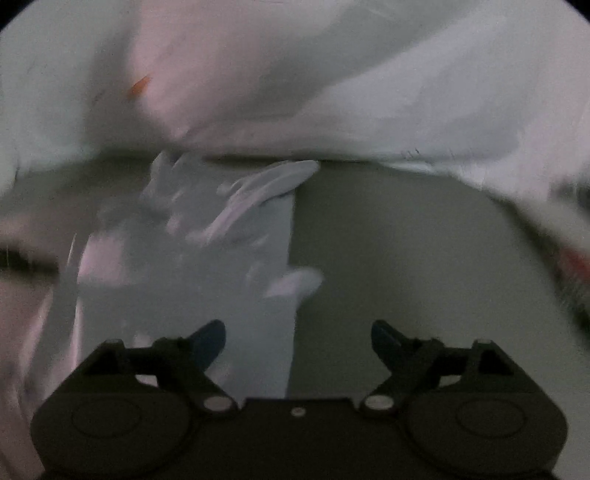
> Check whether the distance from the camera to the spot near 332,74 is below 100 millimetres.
No.
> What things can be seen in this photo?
A black gripper, a grey cloth, a dark greyish surface and pale draped material
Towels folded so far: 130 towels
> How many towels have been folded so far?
130 towels have been folded so far.
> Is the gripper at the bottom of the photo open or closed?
The gripper is open, with a clear gap between its two fingers.
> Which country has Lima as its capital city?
Lima is the capital of Peru.
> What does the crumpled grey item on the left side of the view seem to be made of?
It seems to be made of soft fabric.
